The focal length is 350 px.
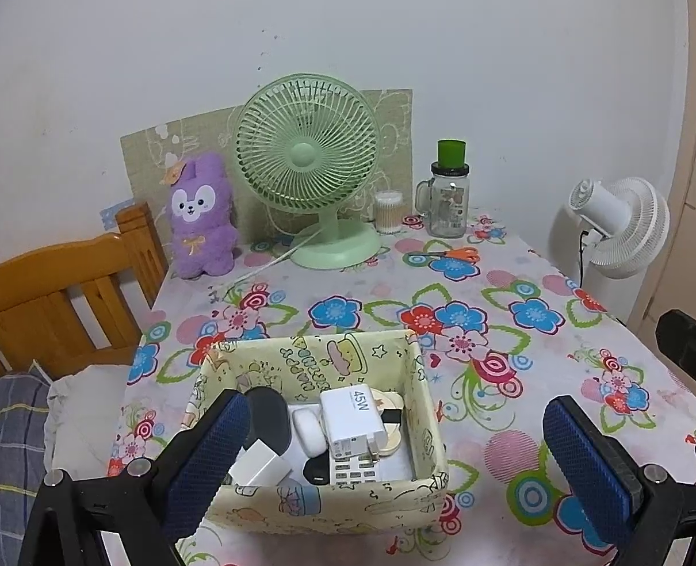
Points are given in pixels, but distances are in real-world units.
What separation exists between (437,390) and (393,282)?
22.3 centimetres

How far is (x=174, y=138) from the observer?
58.9 cm

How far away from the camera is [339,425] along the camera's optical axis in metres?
0.269

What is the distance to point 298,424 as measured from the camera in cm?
29.9

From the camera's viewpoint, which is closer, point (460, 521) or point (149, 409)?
point (460, 521)

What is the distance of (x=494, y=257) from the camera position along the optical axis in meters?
0.595

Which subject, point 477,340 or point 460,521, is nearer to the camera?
point 460,521

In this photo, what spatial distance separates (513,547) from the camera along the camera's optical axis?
0.207m

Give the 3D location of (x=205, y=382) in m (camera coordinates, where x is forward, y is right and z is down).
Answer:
(0.288, -0.129, 0.087)

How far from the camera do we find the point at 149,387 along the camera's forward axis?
407 millimetres

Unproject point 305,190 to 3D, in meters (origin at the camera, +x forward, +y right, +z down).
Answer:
(0.501, -0.064, -0.134)

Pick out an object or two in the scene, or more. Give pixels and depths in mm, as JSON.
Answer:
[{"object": "pale yellow cartoon-print fabric box", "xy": [333, 508], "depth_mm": 191}, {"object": "green lid", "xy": [451, 154], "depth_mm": 589}, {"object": "purple plush", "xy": [201, 223], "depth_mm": 589}, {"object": "cotton swab tub", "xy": [389, 211], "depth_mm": 689}, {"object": "green desk fan", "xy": [310, 165], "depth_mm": 471}, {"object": "white plug", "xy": [262, 465], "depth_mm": 270}]

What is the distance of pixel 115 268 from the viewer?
2.107 feet

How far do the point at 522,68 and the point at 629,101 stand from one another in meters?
0.441

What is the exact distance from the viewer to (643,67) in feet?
2.089

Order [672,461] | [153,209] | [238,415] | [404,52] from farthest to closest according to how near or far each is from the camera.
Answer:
[153,209], [404,52], [672,461], [238,415]

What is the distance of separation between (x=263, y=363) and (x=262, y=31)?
0.580 m

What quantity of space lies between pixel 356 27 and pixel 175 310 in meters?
0.608
